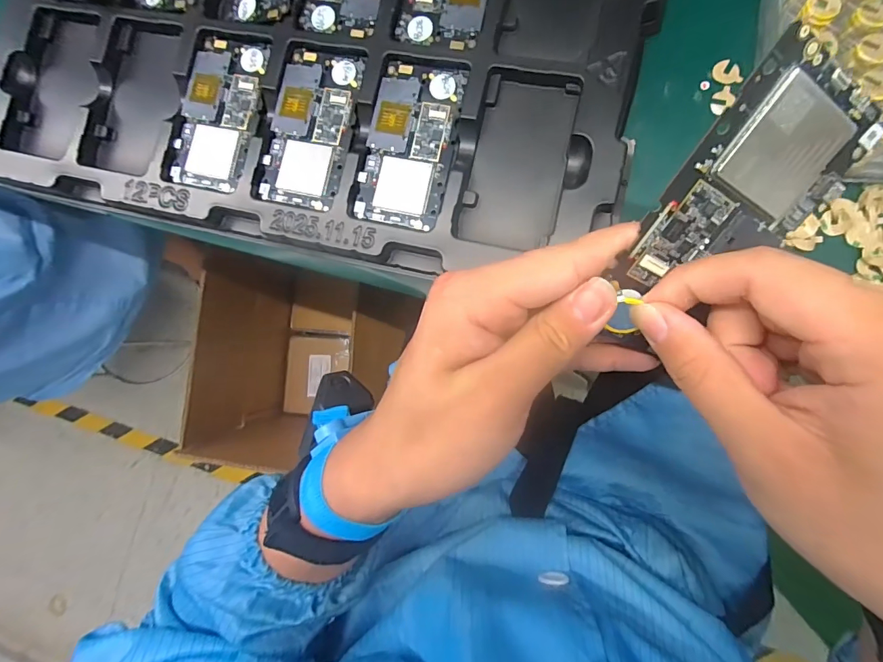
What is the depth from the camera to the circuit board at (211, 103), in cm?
34.9
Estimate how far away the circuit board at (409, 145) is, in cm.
32.5
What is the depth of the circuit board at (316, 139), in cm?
33.8
